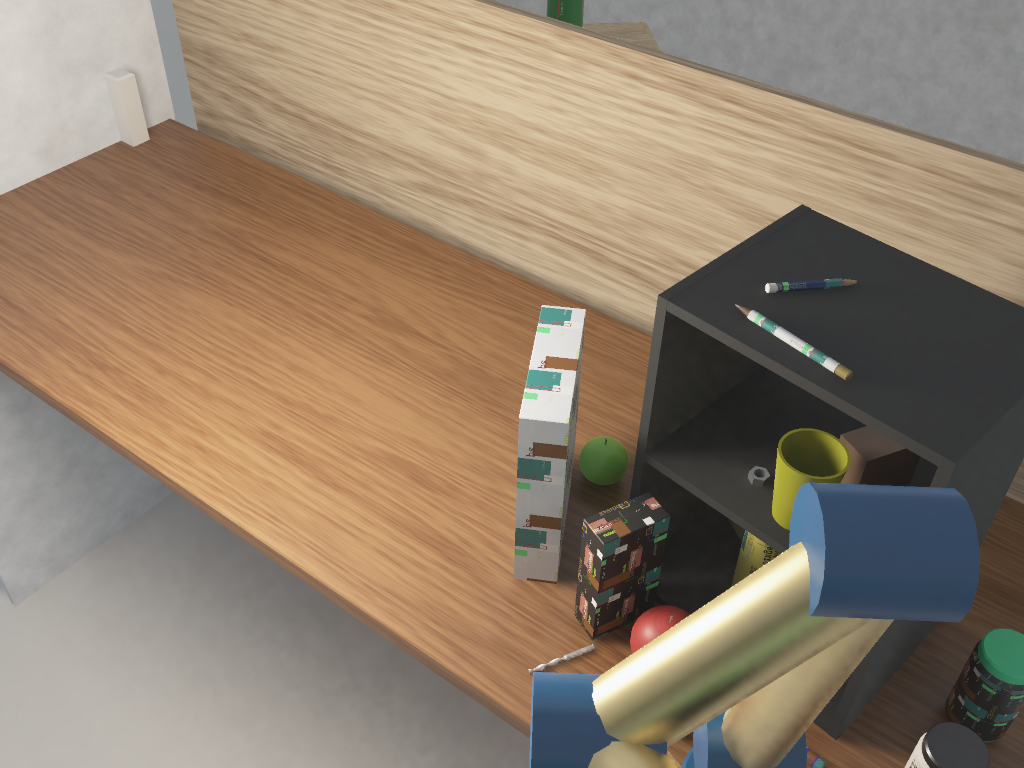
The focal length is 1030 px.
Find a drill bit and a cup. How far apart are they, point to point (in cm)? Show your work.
Drill bit: at (565, 657), depth ≈ 118.6 cm
Cup: at (809, 460), depth ≈ 105.6 cm
Offset across the image ≈ 33.8 cm
Depth offset = 118.6 − 105.6 = 13.0 cm
Distance = √(offset across the image² + depth offset²) = √(33.8² + 13.0²) = 36.2 cm
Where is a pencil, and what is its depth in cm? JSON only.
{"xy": [808, 285], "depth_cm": 100.9}
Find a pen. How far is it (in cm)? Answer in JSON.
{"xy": [797, 343], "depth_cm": 93.9}
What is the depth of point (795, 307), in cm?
99.3
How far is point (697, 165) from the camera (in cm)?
151.2
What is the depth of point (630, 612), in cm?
121.5
